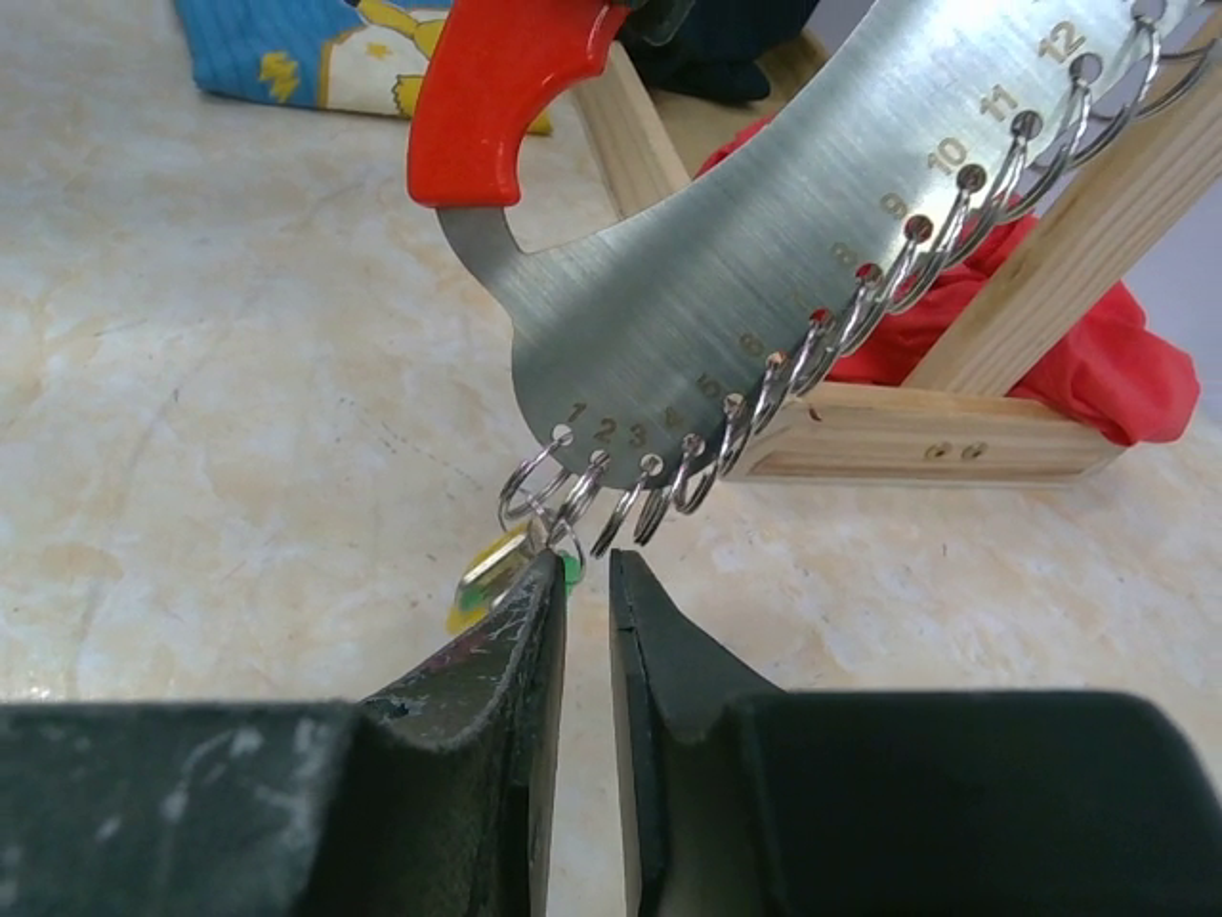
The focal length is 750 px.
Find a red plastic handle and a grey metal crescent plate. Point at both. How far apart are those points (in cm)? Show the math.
Red plastic handle: pixel (506, 56), depth ≈ 12.1 cm
Grey metal crescent plate: pixel (652, 316), depth ≈ 12.8 cm
Offset across the image ≈ 4.8 cm
Depth offset = 12.8 - 12.1 = 0.7 cm
Distance = sqrt(offset across the image^2 + depth offset^2) = sqrt(4.8^2 + 0.7^2) = 4.9 cm
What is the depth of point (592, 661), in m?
0.259
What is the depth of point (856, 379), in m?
0.389
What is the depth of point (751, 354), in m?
0.127
